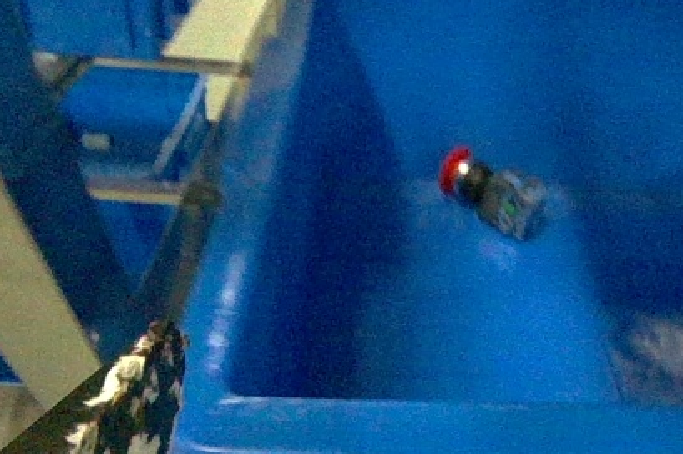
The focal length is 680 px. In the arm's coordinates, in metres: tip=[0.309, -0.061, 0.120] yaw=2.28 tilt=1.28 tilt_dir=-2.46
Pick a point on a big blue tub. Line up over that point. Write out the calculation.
Big blue tub: at (339, 294)
Where the gripper would land: below the image
Gap right in the image ≈ -0.027 m
Gap up in the image ≈ 0.192 m
Image right, in the arm's axes = (cos(yaw), sin(yaw)) = (cos(2.28), sin(2.28)) = (-0.651, 0.759)
Image up, in the arm's axes = (-sin(yaw), cos(yaw)) = (-0.759, -0.651)
Move = gap right × image right + gap up × image up = -0.027 × (-0.651, 0.759) + 0.192 × (-0.759, -0.651) = (-0.128, -0.145) m
New position = tip + move = (0.309, -0.061) + (-0.128, -0.145) = (0.181, -0.206) m
Length of the move = √((-0.128)² + (-0.145)²) = 0.193 m
Already lined up (within 0.02 m)? 0.193 ≥ 0.02, so no
